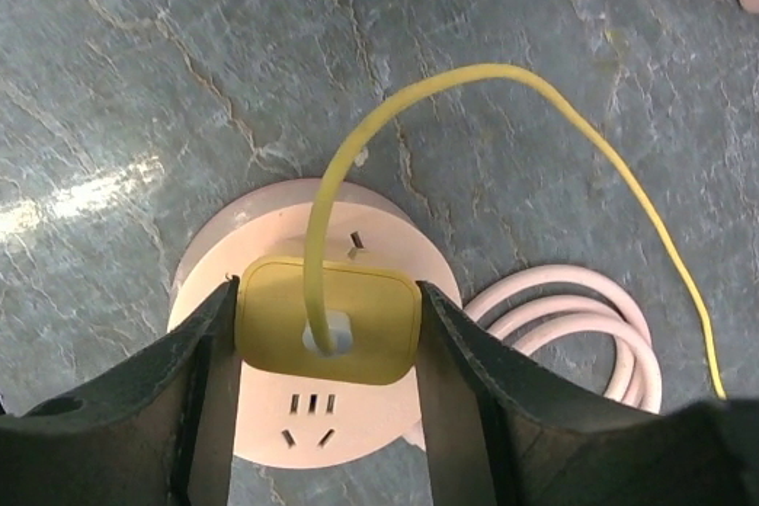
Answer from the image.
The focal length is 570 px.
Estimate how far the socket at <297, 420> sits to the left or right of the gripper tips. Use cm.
1.2 cm to the left, roughly.
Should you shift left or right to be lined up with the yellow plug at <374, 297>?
Right, I think.
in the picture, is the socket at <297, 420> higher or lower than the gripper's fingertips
In the picture, the socket at <297, 420> appears lower than the gripper's fingertips.
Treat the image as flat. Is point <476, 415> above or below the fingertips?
Point <476, 415> appears below the fingertips in the image.
